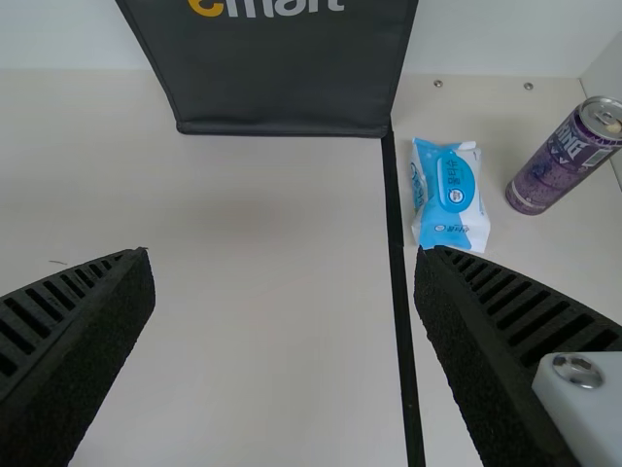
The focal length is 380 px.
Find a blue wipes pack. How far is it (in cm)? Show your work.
Location: (450, 213)
Opposite edges: (413, 196), (480, 195)
Span in pixels = √((480 − 413)² + (196 − 195)²) = 67 px
Physical span ≈ 7.8 cm
Distance from the camera = focal length × physical span ÷ span in pixels = 380 × 7.8 ÷ 67 = 44.2 cm
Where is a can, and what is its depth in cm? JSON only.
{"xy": [588, 136], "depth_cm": 36.2}
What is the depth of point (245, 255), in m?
0.464
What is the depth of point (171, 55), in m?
0.426
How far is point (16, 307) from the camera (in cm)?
8.0
